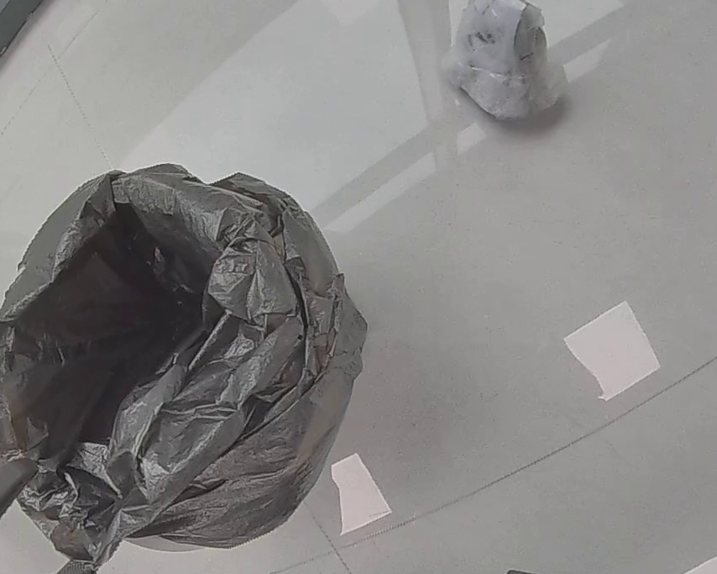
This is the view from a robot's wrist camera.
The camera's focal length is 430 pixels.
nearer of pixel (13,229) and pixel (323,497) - Pixel (323,497).
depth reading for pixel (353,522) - 42 cm.
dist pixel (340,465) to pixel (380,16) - 47 cm.
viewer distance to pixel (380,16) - 42 cm.
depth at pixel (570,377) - 38 cm.
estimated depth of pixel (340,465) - 43 cm.
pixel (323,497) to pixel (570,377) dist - 28 cm.
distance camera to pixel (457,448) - 40 cm.
